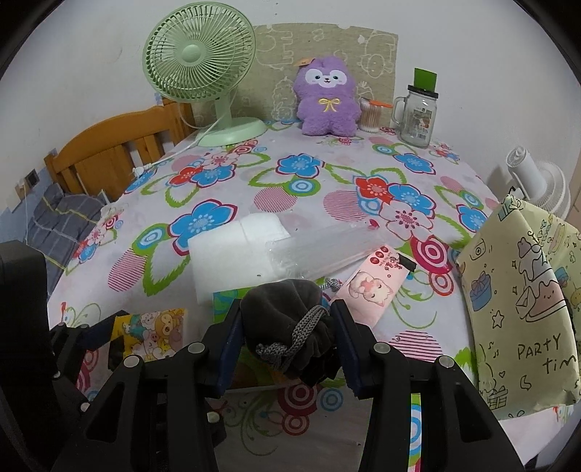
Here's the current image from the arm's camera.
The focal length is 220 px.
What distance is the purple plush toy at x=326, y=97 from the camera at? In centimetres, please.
Around 38.5 centimeters
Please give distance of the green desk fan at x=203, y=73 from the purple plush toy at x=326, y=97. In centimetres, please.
Around 25.1 centimeters
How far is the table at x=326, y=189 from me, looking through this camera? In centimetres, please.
Around 28.5 centimeters
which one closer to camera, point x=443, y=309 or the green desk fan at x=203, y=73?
Point x=443, y=309
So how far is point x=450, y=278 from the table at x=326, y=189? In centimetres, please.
Around 18.8 centimeters
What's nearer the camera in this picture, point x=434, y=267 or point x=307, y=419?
Point x=307, y=419
